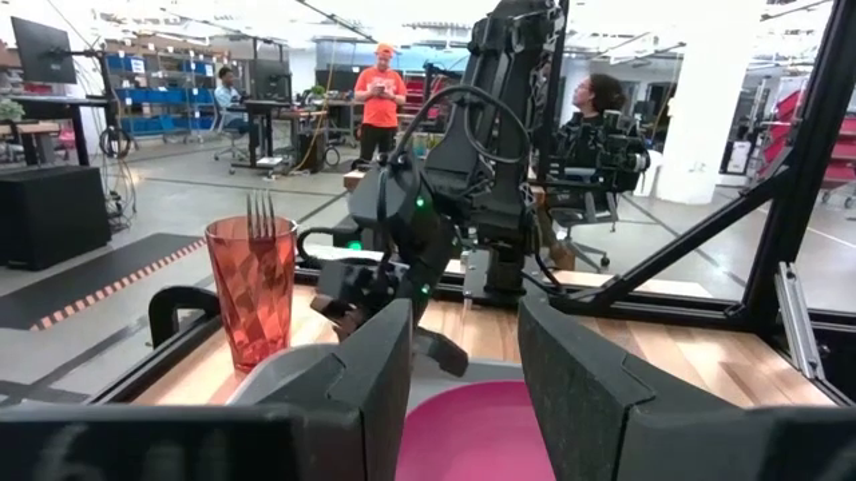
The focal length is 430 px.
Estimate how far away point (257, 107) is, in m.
5.056
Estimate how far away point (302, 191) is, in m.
4.612
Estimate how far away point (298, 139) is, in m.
5.320
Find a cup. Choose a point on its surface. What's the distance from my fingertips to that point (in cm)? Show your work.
Where the fingertips would meet: at (471, 319), depth ≈ 11.0 cm
Cup: at (250, 261), depth ≈ 43.5 cm
Forward = object depth - fingertip depth = 43.5 - 11.0 = 32.5 cm
Right of the fingertips ≈ -19.2 cm
Down from the fingertips ≈ -0.2 cm
Distance = √(forward² + right² + down²) = √(32.5² + (-19.2)² + (-0.2)²) = 37.7 cm
